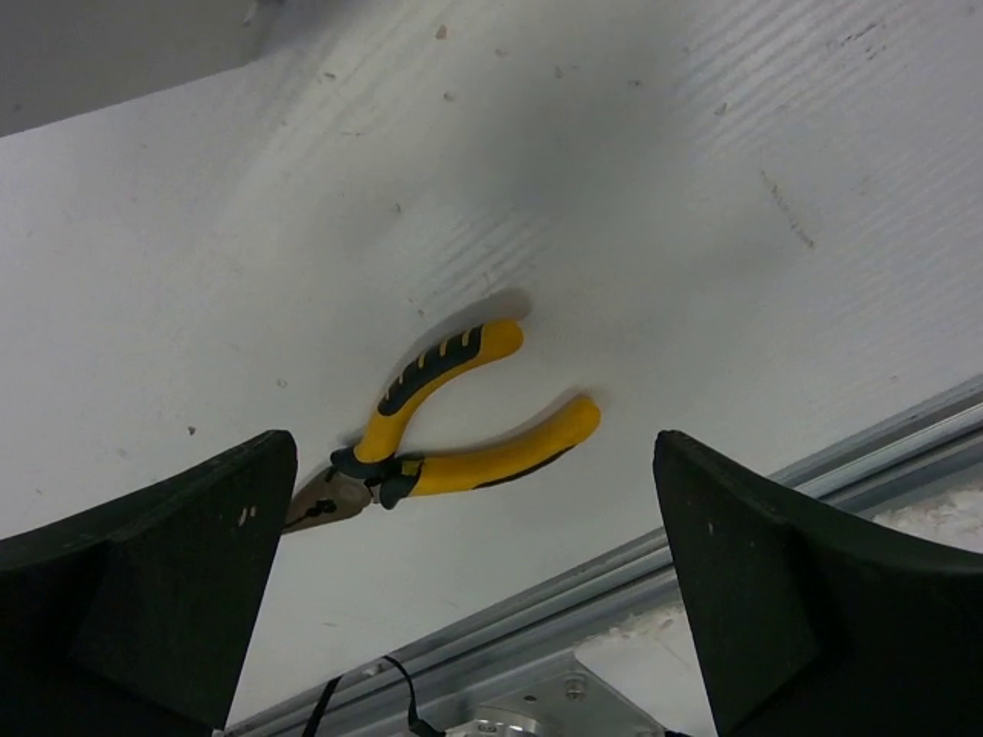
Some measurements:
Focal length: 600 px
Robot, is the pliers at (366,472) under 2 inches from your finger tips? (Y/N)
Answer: N.
